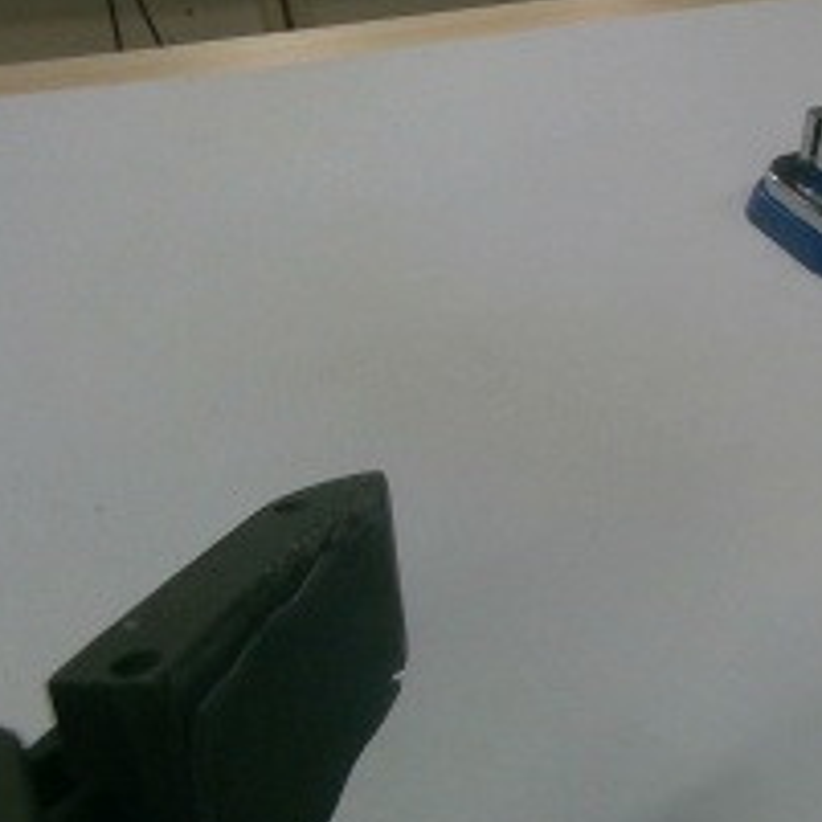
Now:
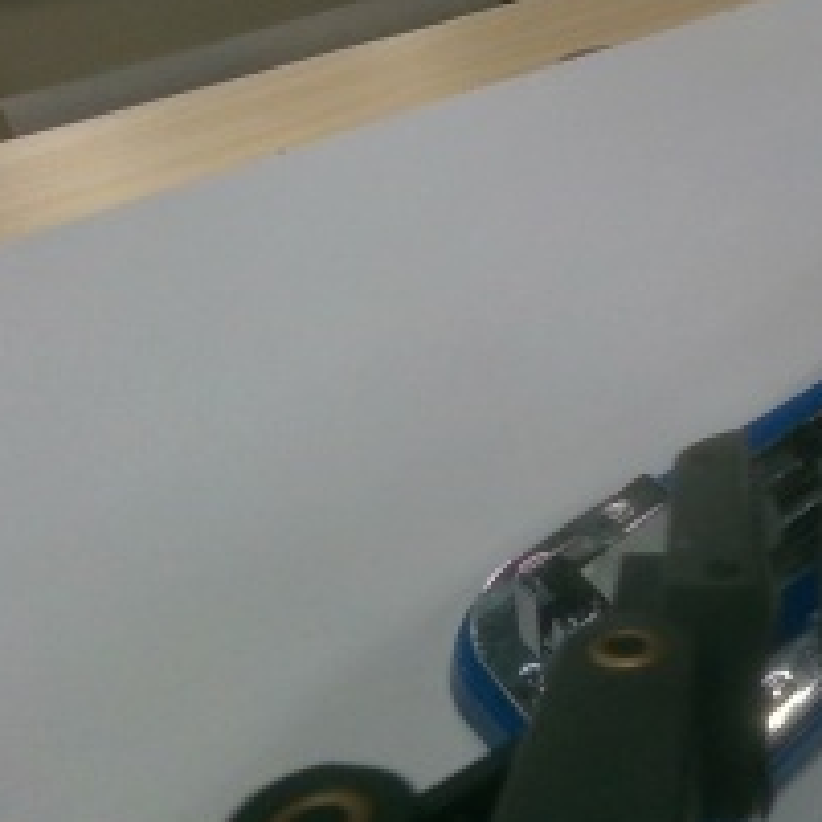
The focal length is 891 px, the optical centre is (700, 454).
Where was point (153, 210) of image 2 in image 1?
[568, 31]
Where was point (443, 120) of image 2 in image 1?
[735, 11]
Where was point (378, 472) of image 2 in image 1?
[703, 143]
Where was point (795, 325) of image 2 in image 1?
out of view
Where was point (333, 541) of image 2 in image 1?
[681, 162]
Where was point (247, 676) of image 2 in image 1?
[642, 197]
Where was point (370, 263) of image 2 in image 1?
[693, 67]
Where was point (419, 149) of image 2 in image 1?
[720, 23]
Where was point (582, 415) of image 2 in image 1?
hidden
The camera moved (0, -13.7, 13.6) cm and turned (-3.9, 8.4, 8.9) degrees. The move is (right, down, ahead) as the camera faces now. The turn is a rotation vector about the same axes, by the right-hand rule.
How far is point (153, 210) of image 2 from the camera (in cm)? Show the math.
In image 1: (568, 31)
Lens distortion: small
Corrected for the turn = (568, 31) rotated by (3.9, -8.4, -8.9) degrees = (349, -26)
Shift in y = -26 − 210 = -236 px
Pixels from centre = -26 − 454 = -480 px
Depth = (focal length × move down − pixels from centre × move ahead) ÷ shift = (891 × (-13.7) − (-480) × 13.6) ÷ (-236) = (-12206.7 − (-6528)) ÷ (-236) = -5678.7 ÷ (-236) = 24.1 cm
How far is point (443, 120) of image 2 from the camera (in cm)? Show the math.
In image 1: (735, 11)
Lens distortion: small
Corrected for the turn = (735, 11) rotated by (3.9, -8.4, -8.9) degrees = (526, -62)
Shift in y = -62 − 120 = -182 px
Pixels from centre = -62 − 454 = -516 px
Depth = (focal length × move down − pixels from centre × move ahead) ÷ shift = (891 × (-13.7) − (-516) × 13.6) ÷ (-182) = (-12206.7 − (-7017.6)) ÷ (-182) = -5189.1 ÷ (-182) = 28.5 cm
